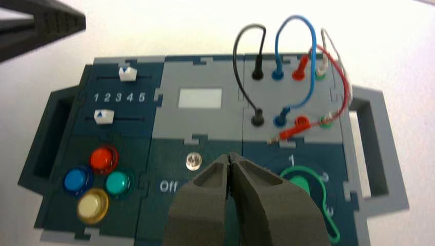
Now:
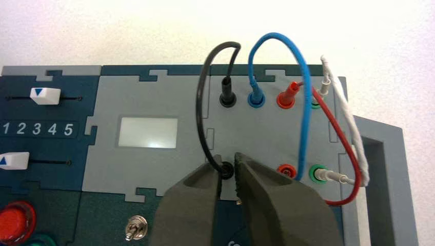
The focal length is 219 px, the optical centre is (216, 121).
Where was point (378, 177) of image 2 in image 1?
[369, 126]
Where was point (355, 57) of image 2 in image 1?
[350, 59]
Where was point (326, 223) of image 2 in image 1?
on the gripper
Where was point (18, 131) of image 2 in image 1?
[105, 100]
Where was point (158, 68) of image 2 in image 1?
[206, 56]
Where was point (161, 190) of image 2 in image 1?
[211, 136]
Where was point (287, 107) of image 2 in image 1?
[299, 80]
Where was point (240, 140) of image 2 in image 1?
[267, 101]
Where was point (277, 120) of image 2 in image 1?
[293, 88]
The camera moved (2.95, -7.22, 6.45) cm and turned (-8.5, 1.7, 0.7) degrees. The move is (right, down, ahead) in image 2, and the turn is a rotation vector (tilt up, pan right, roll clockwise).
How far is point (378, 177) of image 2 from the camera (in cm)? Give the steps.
Match in image 1: (369, 126)
Lens distortion: small
Without the rotation = (369, 126) rotated by (8.5, -1.7, -0.7) degrees = (361, 92)
Parallax in y = 92 − 177 = -85 px
Pixels from centre = 92 − 121 = -29 px
Depth = (focal length × move down − pixels from centre × move ahead) ÷ parallax = (219 × (-7.22) − (-29) × 6.45) ÷ (-85) = (-1581.18 − (-187.05)) ÷ (-85) = -1394.13 ÷ (-85) = 16.4 cm
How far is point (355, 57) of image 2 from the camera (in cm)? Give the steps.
Match in image 1: (350, 59)
Lens distortion: small
Without the rotation = (350, 59) rotated by (8.5, -1.7, -0.7) degrees = (347, 22)
Parallax in y = 22 − 57 = -35 px
Pixels from centre = 22 − 121 = -99 px
Depth = (focal length × move down − pixels from centre × move ahead) ÷ parallax = (219 × (-7.22) − (-99) × 6.45) ÷ (-35) = (-1581.18 − (-638.55)) ÷ (-35) = -942.63 ÷ (-35) = 26.9 cm
